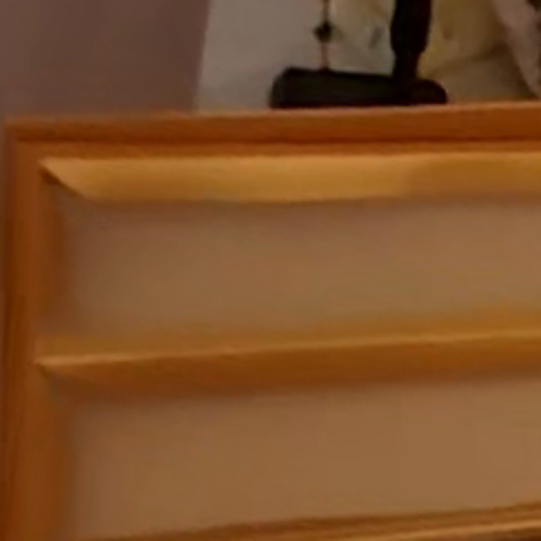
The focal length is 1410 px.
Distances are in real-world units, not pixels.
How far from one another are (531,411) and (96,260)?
0.766 feet

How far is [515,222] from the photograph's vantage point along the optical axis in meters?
0.752

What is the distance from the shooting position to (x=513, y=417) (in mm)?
699

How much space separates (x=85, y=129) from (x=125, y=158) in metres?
0.029

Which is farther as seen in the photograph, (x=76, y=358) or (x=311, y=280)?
(x=311, y=280)

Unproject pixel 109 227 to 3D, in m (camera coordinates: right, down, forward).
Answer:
(-0.082, -0.023, 0.731)

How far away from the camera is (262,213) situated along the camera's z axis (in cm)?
73.6

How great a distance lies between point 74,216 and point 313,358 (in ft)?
0.478

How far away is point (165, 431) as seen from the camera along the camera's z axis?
0.685 m

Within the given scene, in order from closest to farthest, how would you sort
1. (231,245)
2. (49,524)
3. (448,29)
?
(49,524) → (231,245) → (448,29)

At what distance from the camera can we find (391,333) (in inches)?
27.11

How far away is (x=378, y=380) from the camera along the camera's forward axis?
70.0 cm

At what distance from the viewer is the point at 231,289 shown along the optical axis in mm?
745

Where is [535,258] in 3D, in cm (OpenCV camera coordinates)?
(14.2, -0.6, 75.3)

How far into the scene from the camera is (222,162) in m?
0.729

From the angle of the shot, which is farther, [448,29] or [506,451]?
[448,29]

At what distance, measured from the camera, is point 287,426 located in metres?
0.691

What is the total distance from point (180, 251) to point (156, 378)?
0.079 metres

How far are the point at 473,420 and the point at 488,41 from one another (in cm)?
42.6

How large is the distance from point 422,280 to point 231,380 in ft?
0.419

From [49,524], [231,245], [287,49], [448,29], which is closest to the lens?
[49,524]

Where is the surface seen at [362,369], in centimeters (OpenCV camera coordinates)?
(4.5, 4.8, 69.7)
